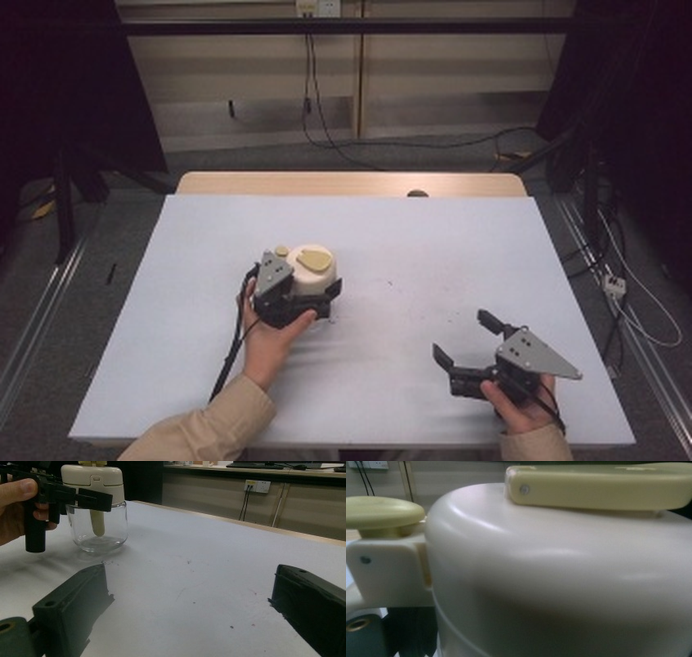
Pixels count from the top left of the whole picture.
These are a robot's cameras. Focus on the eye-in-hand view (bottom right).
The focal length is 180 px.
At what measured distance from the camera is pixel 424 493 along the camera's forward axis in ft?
4.11

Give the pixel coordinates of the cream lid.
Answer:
(558, 583)

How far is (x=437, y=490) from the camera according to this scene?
128.8cm

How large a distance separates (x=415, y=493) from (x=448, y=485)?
230 millimetres

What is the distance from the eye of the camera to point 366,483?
3.342 ft

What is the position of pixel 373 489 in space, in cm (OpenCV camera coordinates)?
(-87.5, -42.0, 105.5)

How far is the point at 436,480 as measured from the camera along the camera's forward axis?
1.26 meters

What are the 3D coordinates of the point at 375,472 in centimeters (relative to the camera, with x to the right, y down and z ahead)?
(-84.4, -50.8, 103.5)

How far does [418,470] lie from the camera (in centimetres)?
117.3

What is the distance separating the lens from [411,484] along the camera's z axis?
3.888ft

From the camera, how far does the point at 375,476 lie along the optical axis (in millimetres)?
1041

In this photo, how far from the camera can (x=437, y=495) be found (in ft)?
4.27

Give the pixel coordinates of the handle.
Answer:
[598,485]

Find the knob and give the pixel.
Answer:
[382,512]
